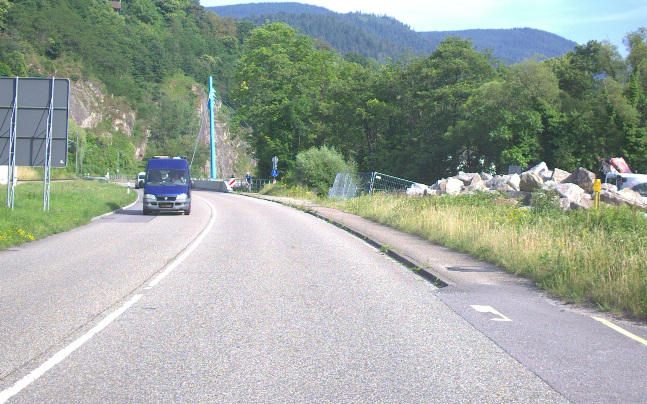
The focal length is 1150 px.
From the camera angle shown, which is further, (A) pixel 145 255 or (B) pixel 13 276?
(A) pixel 145 255

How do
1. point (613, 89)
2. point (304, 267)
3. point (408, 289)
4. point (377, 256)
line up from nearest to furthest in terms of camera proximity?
1. point (408, 289)
2. point (304, 267)
3. point (377, 256)
4. point (613, 89)

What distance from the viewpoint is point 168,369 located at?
9.52 m

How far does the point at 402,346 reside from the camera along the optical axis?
10.9m

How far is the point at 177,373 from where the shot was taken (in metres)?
9.33

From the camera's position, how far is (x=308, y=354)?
10.3 metres

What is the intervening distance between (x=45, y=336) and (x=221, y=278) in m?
7.04

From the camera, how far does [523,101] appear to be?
73.8 m

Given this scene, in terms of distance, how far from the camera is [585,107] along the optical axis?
246 feet

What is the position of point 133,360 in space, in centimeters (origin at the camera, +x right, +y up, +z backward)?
(-162, -140, -998)

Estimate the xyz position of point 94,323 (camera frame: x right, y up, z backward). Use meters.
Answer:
(-2.49, -1.36, -12.65)

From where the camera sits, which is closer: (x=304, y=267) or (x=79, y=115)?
(x=304, y=267)

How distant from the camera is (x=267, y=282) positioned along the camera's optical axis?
1753cm

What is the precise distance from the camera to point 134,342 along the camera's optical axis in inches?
435

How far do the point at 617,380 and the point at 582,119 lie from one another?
65.3 meters

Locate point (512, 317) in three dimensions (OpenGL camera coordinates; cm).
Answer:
(219, -137, -1327)

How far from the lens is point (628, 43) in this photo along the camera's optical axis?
72671 mm

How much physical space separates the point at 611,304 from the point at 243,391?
687 centimetres

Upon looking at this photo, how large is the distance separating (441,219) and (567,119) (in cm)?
4612

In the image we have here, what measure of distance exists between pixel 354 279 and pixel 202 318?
5.55 m

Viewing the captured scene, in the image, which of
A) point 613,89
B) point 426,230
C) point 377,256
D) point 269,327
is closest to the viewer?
point 269,327

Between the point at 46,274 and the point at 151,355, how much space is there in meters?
9.01

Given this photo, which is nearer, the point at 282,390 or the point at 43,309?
the point at 282,390
